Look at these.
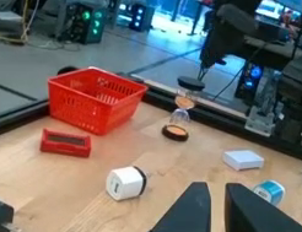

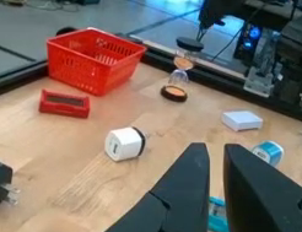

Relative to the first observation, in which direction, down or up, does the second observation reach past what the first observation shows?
down

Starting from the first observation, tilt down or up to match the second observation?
down

